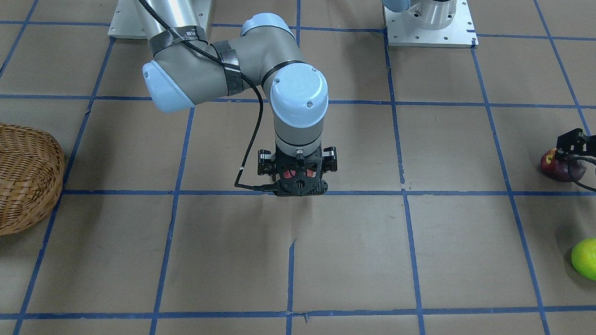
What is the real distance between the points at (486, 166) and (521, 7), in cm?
56.1
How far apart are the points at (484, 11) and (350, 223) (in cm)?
76.7
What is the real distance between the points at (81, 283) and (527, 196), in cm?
92.8
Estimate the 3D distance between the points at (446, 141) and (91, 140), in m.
0.822
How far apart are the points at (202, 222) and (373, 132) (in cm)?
43.1
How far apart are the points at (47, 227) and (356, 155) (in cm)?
65.5
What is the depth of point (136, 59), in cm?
101.6
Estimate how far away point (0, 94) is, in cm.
94.1
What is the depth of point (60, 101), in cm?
93.9
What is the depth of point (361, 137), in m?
0.931
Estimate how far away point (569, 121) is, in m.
0.982
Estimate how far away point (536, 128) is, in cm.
96.2
